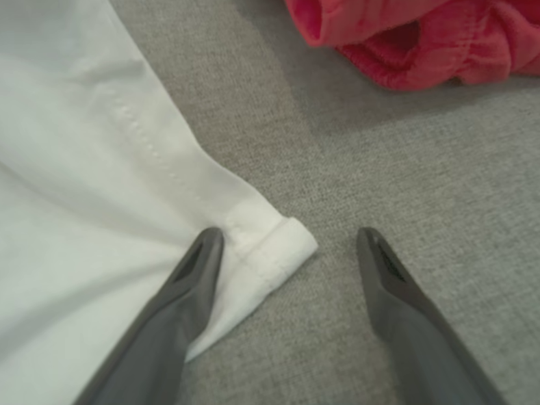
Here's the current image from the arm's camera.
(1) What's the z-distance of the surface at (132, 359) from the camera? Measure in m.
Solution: 0.063 m
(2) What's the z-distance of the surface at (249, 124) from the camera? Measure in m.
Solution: 0.108 m
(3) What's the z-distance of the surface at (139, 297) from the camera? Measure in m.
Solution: 0.084 m
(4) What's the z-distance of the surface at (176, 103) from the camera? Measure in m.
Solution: 0.112 m
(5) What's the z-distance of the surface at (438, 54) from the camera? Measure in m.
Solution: 0.098 m
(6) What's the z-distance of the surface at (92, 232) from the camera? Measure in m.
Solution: 0.091 m
